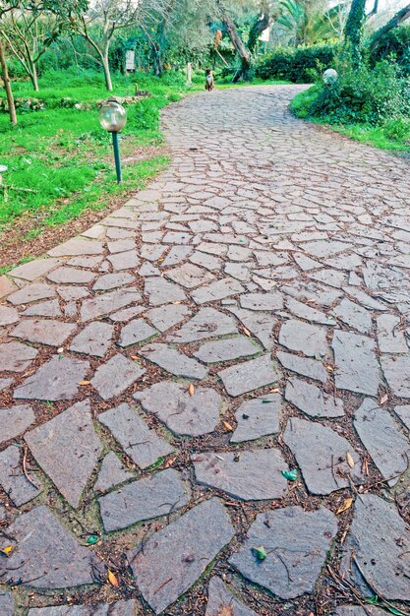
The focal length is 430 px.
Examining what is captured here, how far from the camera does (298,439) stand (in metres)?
2.03

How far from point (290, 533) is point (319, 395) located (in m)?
0.81

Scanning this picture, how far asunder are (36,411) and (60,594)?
92 centimetres

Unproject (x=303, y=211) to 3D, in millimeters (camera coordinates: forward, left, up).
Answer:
(4793, -1109, 1092)

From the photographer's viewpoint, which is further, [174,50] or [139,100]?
[174,50]

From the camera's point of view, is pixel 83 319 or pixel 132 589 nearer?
pixel 132 589

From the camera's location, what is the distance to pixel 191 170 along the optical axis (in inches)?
247

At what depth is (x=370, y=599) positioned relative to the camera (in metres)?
1.45

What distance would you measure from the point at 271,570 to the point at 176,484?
499 mm

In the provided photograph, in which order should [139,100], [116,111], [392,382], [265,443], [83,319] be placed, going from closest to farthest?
[265,443] → [392,382] → [83,319] → [116,111] → [139,100]

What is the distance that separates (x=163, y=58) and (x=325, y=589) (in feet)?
68.9

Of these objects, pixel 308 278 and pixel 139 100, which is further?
pixel 139 100

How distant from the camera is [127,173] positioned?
19.4ft

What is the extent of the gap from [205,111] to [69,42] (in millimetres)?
13690

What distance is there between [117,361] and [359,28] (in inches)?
463

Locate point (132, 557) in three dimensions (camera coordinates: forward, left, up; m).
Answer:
(1.56, 0.27, -0.92)

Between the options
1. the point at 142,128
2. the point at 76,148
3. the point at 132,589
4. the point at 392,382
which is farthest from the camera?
the point at 142,128

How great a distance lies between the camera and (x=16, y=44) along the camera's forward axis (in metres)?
15.6

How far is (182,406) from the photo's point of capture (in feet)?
7.17

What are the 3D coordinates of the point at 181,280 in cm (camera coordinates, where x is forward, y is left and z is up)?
(335, 19, 21)

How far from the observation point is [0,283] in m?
3.31

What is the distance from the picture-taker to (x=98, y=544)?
1.60 metres

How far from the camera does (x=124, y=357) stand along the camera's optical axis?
8.32 feet
